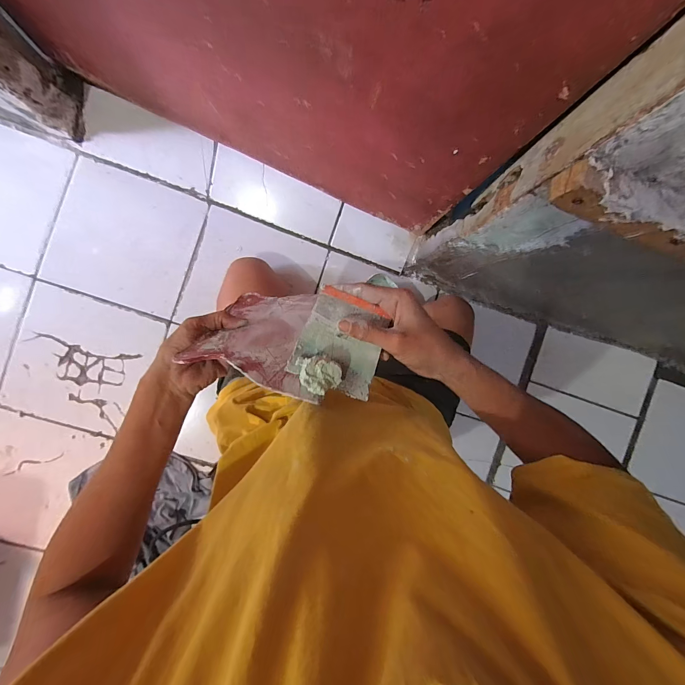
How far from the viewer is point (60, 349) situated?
70.4 centimetres

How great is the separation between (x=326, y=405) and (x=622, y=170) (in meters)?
0.357

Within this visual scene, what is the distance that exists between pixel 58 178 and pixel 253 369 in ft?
2.735

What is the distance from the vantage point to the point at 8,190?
2.298ft

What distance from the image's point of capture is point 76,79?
0.623m

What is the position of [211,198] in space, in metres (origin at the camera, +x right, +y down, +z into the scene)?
(-0.308, -0.339, 0.723)

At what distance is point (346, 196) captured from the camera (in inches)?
25.79

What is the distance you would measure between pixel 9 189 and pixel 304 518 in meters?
1.001

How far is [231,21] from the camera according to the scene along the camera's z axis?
368 millimetres

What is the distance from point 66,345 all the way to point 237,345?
666mm

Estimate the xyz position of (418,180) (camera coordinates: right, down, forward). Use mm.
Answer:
(126, -269, 511)

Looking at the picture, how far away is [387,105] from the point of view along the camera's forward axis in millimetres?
392

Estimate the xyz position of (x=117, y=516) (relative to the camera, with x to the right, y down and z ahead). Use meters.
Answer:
(-0.211, 0.164, 0.289)

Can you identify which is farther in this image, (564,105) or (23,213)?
(23,213)

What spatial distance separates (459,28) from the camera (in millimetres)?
275

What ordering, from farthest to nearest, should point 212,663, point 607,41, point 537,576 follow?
point 607,41 > point 537,576 > point 212,663

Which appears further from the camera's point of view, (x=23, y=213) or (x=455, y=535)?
(x=23, y=213)

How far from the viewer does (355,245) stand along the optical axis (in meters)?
0.762

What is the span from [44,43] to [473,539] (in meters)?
0.954

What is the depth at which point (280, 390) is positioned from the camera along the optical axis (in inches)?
10.16

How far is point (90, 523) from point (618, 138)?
1.821 ft

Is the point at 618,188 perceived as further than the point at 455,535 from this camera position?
Yes

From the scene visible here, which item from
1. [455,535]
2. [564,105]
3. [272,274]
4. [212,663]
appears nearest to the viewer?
[212,663]
